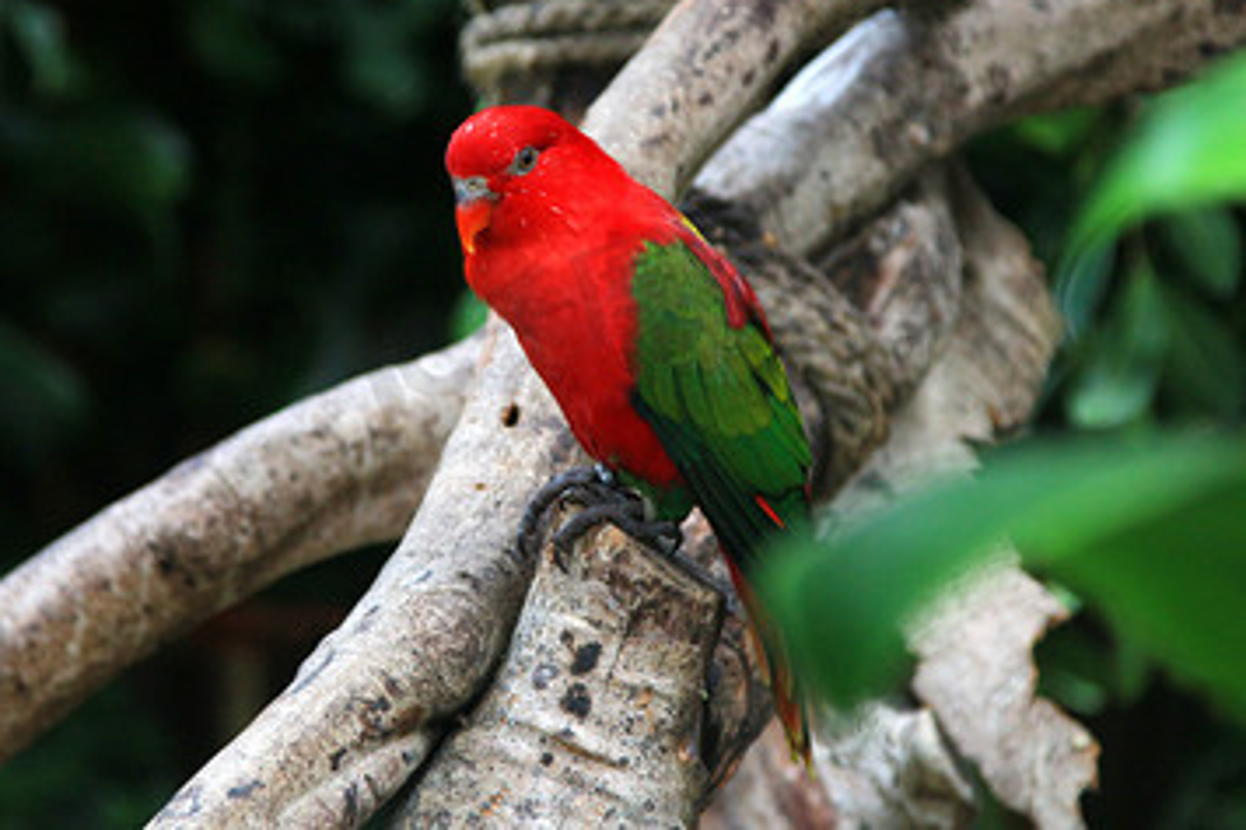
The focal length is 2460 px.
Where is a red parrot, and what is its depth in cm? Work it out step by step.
Pixel: (635, 344)
Edges: (488, 113), (803, 758)
Size in the image = √((803 - 488)² + (758 - 113)²) = 718 px
Physical size ≈ 27.0 cm
Distance = focal length × physical size / size in the image = 2460 × 27.0 / 718 = 92.5 cm
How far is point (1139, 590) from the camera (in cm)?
48.9
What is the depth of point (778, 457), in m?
0.93
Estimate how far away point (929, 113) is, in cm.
115.0
